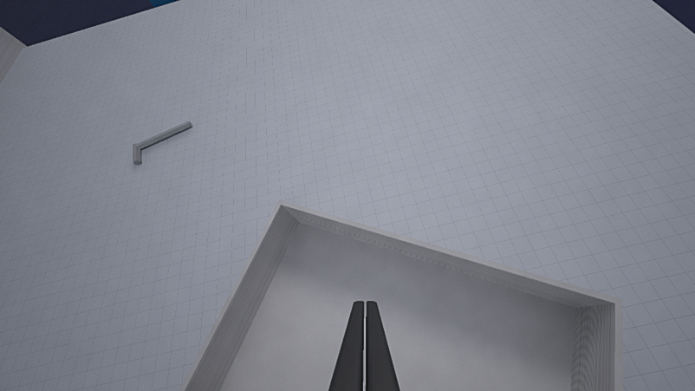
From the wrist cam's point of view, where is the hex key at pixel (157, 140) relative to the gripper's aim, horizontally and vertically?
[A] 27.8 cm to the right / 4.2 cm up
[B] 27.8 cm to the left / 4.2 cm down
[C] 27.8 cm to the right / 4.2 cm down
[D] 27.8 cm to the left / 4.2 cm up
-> [D]
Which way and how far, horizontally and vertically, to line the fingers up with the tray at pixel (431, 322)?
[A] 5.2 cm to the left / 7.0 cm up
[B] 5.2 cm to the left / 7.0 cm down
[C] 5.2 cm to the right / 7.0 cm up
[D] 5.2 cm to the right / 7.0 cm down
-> [D]
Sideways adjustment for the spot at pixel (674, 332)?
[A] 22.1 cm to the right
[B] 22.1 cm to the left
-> [A]
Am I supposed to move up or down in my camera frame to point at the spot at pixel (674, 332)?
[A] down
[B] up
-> [A]
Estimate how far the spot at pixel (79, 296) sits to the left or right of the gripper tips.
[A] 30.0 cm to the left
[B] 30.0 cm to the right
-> [A]
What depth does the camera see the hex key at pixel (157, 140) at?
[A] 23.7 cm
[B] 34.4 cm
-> [B]
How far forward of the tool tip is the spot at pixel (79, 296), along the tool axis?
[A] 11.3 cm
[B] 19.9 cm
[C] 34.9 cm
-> [A]
